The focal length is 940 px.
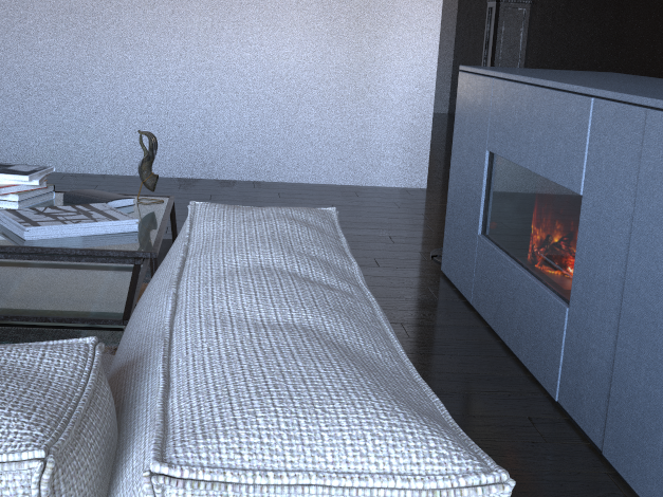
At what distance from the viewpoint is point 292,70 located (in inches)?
225

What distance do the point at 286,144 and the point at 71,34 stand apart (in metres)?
1.47

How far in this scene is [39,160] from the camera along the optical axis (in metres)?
5.67

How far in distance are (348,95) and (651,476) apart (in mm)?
4074

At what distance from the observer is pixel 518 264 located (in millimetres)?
2941

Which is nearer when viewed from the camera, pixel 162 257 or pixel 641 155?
pixel 641 155

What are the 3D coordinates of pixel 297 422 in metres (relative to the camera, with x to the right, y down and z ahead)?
(-0.03, 0.13, 0.71)

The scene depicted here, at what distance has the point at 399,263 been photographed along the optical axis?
3994 mm

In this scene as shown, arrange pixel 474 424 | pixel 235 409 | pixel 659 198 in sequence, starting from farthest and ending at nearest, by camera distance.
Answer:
pixel 474 424 → pixel 659 198 → pixel 235 409

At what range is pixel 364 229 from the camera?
4.62 m

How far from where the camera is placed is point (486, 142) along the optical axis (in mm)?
3285

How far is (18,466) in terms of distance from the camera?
0.65 meters

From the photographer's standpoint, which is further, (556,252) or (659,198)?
(556,252)

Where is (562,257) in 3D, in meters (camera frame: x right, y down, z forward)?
(0.62, 0.02, 2.60)

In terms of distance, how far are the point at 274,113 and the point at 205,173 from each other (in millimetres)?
570

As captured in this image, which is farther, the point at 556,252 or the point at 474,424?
the point at 556,252

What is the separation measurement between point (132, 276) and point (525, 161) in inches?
50.2

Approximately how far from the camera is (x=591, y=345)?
2.35m

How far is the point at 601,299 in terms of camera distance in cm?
230

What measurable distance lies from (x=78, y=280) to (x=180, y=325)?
180cm

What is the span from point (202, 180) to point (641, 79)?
3185 mm

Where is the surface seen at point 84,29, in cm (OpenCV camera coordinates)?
(-149, -132, 552)

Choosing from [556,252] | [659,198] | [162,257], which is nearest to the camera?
[659,198]
